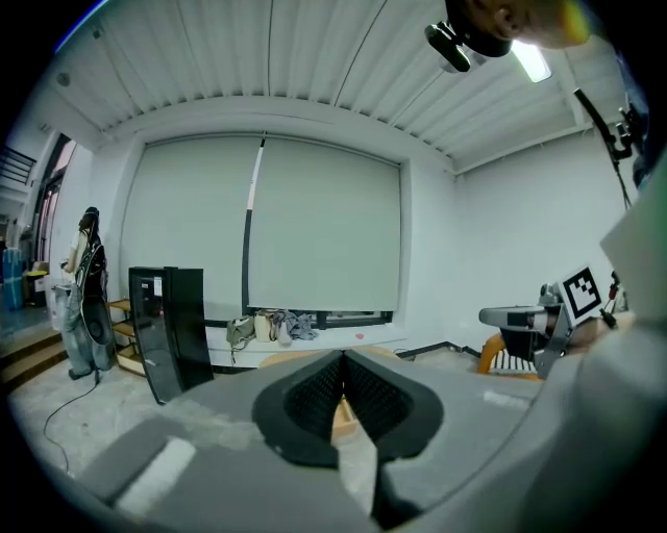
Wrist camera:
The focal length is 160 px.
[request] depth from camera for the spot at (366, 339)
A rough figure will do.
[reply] 1.5m
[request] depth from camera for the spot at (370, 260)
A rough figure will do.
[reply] 1.7m
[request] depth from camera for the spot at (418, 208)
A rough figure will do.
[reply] 1.6m
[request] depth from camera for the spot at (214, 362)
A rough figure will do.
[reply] 1.1m
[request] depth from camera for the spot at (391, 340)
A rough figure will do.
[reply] 1.6m
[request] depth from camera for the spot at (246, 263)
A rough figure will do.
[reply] 1.4m
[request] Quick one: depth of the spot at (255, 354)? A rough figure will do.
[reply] 1.2m
